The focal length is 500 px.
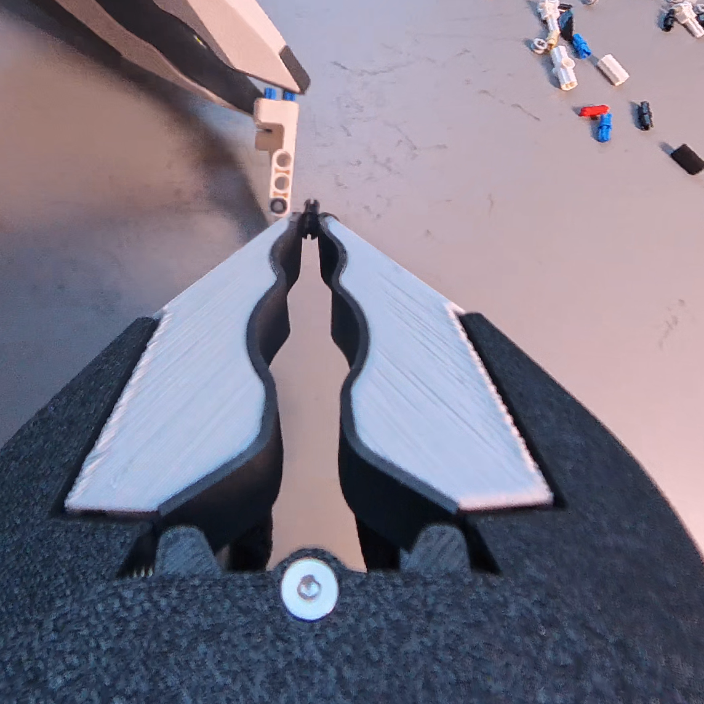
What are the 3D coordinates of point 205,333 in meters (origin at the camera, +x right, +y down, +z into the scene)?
(-0.028, -0.004, 0.090)

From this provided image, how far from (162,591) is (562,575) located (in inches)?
1.75

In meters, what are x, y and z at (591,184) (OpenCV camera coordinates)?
(0.113, -0.083, 0.236)

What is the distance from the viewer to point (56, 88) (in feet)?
0.584

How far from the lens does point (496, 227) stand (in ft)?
0.709

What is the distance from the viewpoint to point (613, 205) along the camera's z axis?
23.6 centimetres

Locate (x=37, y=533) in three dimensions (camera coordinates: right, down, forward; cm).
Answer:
(-3.9, 2.1, 6.2)

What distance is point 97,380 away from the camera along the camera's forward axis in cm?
8.0

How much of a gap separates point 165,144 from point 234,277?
0.118 meters

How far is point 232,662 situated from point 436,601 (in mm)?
21

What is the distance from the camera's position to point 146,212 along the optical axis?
177 mm

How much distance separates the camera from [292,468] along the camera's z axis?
0.171 m

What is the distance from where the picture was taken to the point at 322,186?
19.9cm

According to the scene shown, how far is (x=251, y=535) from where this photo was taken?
0.162 m

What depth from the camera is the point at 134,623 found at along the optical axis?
0.173 feet
